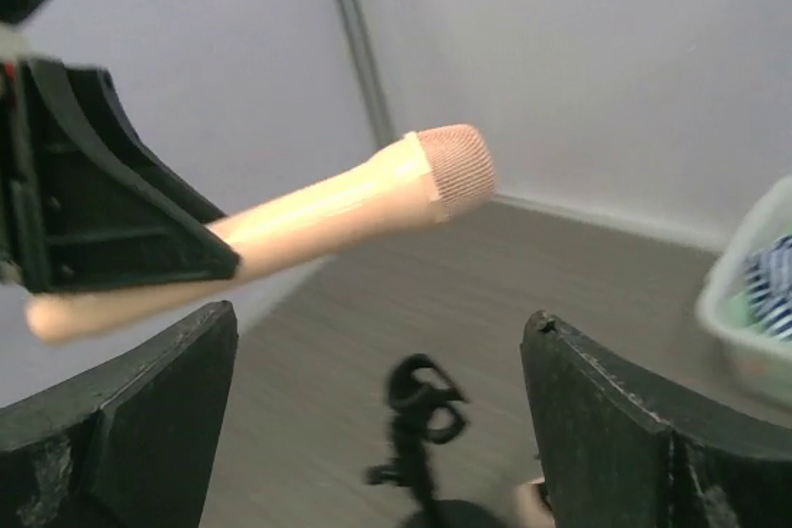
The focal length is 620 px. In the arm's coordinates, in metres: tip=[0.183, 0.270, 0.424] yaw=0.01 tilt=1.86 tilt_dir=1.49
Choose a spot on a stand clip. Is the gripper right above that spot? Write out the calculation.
Stand clip: at (425, 399)
Going straight down, the gripper lands: below the picture
Gap right in the picture: about -0.026 m
Gap up in the picture: about 0.150 m
Picture right, in the arm's axes = (cos(yaw), sin(yaw)) = (cos(0.01), sin(0.01)) = (1.000, 0.010)
Picture up, in the arm's axes = (-sin(yaw), cos(yaw)) = (-0.010, 1.000)
Move = gap right * picture right + gap up * picture up = -0.026 * (1.000, 0.010) + 0.150 * (-0.010, 1.000) = (-0.028, 0.150) m
New position = tip + move = (0.183, 0.270) + (-0.028, 0.150) = (0.155, 0.420) m
Distance to move = sqrt((-0.028)^2 + 0.150^2) = 0.153 m
Lined up (within 0.02 m)? 0.153 >= 0.02, so no
